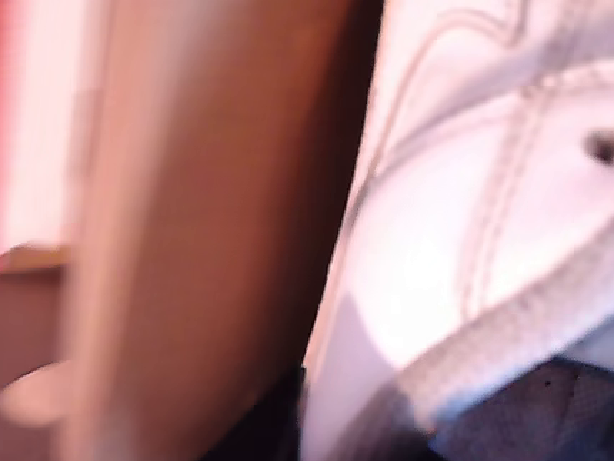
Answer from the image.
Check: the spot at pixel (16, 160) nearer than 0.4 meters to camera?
yes

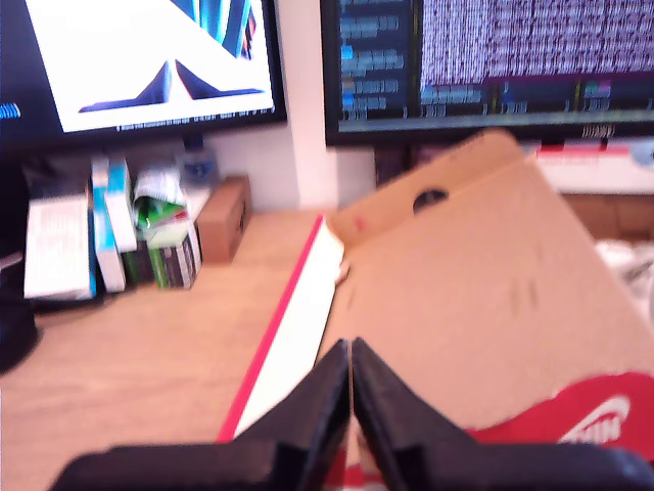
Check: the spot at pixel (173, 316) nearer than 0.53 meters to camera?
yes

